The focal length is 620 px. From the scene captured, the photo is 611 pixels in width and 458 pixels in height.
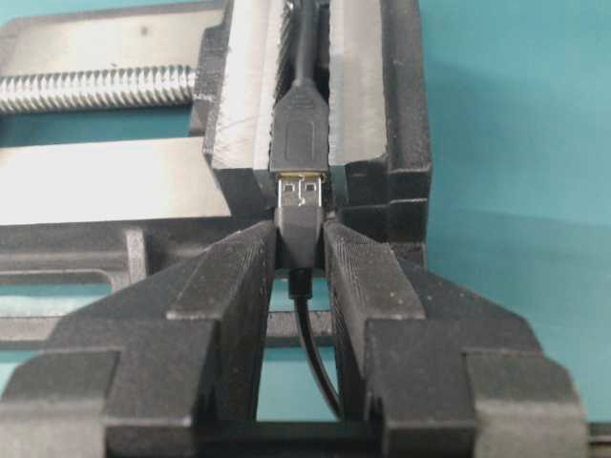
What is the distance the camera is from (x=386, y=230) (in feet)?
0.685

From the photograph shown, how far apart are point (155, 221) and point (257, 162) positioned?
47mm

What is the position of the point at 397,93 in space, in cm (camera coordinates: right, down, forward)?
(3.1, -4.6, 20.0)

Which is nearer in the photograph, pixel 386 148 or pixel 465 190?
pixel 386 148

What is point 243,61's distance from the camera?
201 millimetres

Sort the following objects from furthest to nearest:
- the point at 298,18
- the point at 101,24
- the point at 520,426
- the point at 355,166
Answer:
1. the point at 101,24
2. the point at 298,18
3. the point at 355,166
4. the point at 520,426

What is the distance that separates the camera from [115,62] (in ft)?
0.832

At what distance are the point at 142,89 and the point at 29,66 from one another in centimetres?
7.5

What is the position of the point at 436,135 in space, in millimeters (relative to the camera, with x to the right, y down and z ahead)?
(56, -43, 258)

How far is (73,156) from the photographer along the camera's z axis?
21.7 centimetres

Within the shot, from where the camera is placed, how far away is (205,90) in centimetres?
20.3

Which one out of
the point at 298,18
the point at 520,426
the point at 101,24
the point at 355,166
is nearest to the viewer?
the point at 520,426

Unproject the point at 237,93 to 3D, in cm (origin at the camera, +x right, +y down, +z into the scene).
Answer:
(-2.0, -4.5, 19.3)

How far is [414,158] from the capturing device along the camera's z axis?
0.184 m

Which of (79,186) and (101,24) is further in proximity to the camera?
(101,24)

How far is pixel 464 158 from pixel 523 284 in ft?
0.199

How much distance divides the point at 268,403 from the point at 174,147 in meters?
0.093

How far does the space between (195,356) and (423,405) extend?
2.9 centimetres

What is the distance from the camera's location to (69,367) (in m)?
0.075

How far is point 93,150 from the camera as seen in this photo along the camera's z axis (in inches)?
8.57

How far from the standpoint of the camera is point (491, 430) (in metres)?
0.068

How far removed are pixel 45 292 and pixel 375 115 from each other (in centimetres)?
13.3

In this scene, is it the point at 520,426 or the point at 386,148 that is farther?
the point at 386,148
